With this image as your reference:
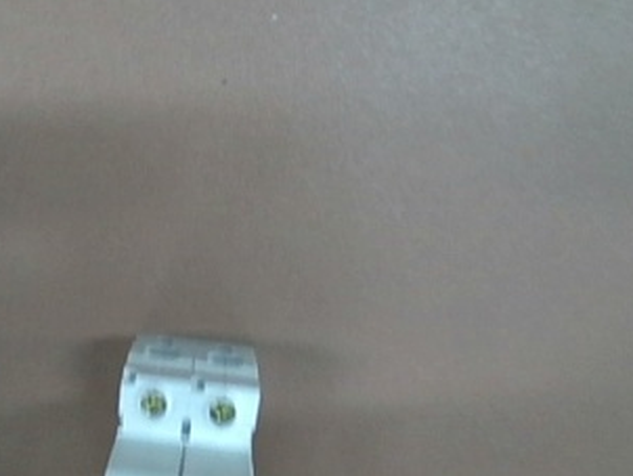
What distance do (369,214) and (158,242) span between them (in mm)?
62

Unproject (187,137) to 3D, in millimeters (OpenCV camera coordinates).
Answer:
(-37, -28, 233)

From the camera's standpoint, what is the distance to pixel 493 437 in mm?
260

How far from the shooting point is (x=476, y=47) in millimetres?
238

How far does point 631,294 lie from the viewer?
25.6 cm

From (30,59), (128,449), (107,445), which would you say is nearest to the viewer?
(128,449)

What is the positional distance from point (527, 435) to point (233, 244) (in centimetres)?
11.1

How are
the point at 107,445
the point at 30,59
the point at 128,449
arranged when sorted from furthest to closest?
the point at 107,445 → the point at 30,59 → the point at 128,449

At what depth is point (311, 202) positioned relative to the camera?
0.240 m

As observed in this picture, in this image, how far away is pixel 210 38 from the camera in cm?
22.9

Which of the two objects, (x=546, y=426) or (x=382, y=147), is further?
(x=546, y=426)

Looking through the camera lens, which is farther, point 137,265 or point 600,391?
point 600,391

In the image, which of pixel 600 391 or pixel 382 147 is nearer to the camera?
pixel 382 147

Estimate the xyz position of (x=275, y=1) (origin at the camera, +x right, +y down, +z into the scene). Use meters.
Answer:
(-0.012, -0.064, 0.229)

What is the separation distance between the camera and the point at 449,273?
0.249m

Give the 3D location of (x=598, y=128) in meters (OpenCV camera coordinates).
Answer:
(0.079, -0.030, 0.245)

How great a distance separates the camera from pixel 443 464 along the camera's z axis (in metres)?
0.260

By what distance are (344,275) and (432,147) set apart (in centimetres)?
4.4

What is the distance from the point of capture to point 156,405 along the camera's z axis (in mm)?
205

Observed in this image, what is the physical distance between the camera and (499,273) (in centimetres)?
25.0

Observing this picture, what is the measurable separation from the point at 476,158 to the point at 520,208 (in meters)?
0.020

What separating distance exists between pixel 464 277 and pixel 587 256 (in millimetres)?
37

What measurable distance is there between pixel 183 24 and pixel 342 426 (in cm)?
12.9
